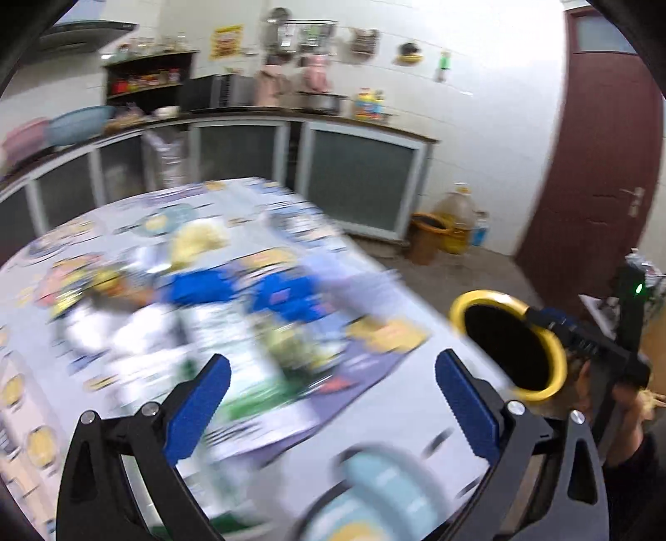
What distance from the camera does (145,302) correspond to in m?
0.232

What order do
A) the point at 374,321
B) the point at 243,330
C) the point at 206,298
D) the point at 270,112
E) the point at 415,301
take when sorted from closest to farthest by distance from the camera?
the point at 243,330
the point at 206,298
the point at 374,321
the point at 415,301
the point at 270,112

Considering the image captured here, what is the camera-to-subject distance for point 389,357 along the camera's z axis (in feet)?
0.843

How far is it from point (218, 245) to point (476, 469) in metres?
0.447

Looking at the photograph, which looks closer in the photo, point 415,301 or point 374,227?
point 415,301

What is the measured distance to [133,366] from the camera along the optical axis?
0.163 m

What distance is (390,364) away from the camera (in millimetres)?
249

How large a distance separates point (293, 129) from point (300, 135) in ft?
0.193

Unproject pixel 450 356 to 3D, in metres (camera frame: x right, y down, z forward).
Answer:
(0.049, 0.031, 0.097)

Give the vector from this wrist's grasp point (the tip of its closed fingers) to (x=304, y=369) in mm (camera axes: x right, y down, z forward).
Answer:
(-23, 36, 72)

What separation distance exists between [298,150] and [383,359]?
125.1cm

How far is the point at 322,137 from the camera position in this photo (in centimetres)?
113.0

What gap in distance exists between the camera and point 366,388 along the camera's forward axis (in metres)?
0.223

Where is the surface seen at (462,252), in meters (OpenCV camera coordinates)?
(0.971, -0.234, 1.743)

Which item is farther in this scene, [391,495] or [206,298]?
[206,298]

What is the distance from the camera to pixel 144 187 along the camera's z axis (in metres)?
1.382

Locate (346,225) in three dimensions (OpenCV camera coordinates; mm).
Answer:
(75, -325, 1403)

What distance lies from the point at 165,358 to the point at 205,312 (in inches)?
2.57

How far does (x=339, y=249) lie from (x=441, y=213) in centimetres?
159.7

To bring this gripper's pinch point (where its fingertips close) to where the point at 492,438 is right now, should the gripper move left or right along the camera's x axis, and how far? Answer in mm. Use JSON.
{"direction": "right", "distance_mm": 49}

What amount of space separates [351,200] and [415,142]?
0.467 m

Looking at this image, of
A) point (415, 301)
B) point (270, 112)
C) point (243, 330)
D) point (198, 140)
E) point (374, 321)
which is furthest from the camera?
point (198, 140)

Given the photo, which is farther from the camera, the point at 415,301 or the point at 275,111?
the point at 275,111

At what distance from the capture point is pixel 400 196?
1265 millimetres

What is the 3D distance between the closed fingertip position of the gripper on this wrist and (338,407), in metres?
0.103

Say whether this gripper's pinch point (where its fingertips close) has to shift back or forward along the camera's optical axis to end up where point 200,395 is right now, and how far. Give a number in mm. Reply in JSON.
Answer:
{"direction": "back", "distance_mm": 51}

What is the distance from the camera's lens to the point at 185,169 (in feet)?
4.459
